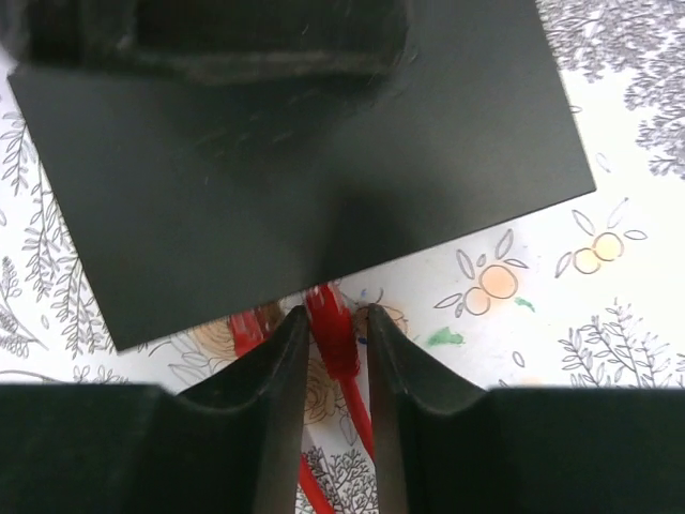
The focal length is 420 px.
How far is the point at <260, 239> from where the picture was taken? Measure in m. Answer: 0.130 m
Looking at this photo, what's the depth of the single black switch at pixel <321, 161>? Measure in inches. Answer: 4.9 in
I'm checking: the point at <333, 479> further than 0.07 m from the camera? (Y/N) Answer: Y
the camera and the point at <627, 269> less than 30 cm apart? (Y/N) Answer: Y
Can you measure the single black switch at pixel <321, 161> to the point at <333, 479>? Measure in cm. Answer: 12.1 cm
